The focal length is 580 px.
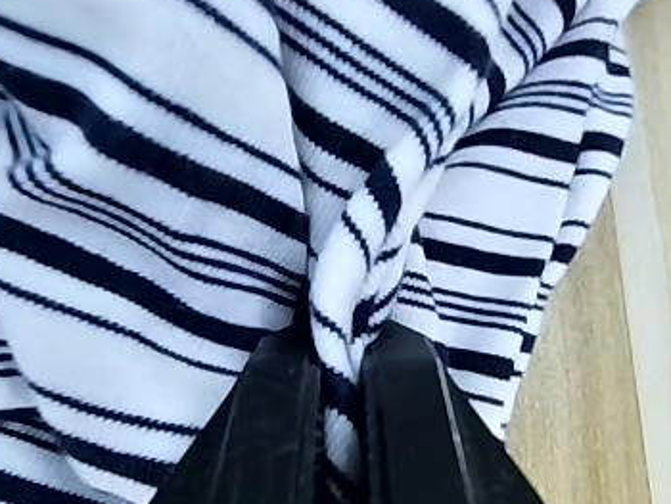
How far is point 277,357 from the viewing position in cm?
7.4

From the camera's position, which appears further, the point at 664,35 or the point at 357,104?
the point at 664,35

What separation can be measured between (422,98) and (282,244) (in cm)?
3.3

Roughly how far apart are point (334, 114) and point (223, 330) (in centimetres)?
3.8

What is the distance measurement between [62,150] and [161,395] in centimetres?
3.9

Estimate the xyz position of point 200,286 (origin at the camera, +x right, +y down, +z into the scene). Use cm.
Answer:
(-2.1, 0.5, 9.1)

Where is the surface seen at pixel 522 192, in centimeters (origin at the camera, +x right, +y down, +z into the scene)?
(3.5, -1.1, 10.8)

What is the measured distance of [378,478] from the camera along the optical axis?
0.059 m

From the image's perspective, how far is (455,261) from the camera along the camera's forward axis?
10.5 cm

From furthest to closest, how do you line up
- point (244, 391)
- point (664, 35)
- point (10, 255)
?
point (664, 35) > point (10, 255) > point (244, 391)

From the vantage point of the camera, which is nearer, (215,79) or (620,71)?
(215,79)

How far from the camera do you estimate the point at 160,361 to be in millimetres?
91

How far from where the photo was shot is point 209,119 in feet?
0.279

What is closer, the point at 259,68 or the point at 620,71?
the point at 259,68

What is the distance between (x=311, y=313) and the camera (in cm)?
7.6

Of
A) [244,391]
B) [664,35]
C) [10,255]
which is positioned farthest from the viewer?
[664,35]

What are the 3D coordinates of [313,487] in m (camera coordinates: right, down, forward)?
(-0.002, 0.024, 0.059)

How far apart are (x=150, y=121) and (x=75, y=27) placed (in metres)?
0.015

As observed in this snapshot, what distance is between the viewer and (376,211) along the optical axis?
0.277 feet

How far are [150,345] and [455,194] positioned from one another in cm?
5.8

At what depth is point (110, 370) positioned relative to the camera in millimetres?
91

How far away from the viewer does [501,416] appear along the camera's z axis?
10.5cm

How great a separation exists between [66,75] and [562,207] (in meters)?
0.087
